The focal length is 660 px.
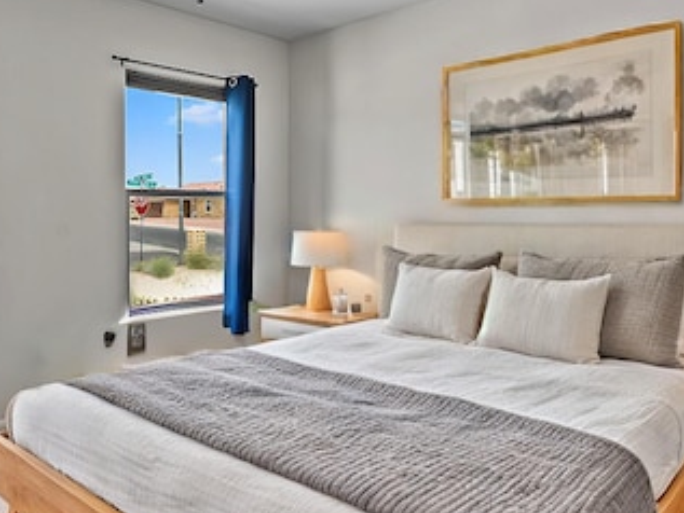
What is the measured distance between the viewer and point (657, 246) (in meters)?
3.28

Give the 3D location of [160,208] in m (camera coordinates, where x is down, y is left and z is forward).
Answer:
(-0.32, 1.19, 4.14)

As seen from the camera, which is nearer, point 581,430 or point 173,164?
point 581,430

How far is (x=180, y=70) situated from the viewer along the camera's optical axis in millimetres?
4064

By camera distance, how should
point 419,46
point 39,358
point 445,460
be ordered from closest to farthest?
point 445,460, point 39,358, point 419,46

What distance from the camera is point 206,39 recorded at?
4.24 m

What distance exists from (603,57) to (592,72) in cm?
8

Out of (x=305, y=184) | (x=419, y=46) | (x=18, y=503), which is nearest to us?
(x=18, y=503)

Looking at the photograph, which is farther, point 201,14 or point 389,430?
point 201,14

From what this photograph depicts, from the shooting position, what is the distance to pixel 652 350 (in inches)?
113

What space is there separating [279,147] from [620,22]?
93.1 inches

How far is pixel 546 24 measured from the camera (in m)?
3.61

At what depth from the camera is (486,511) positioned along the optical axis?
147 centimetres

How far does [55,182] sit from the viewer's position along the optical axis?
3438 millimetres

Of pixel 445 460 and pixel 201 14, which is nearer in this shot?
pixel 445 460

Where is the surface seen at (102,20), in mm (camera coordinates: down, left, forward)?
(-1396, 1413, 3621)

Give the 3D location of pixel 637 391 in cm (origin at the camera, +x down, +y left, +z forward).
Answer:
(45, -99, 246)

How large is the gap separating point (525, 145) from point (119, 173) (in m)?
2.32

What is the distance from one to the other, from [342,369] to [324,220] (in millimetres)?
2168

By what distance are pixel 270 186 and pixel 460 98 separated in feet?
5.08

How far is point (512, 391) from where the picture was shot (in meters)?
2.43

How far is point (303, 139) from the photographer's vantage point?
4829mm

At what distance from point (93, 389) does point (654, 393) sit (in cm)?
191
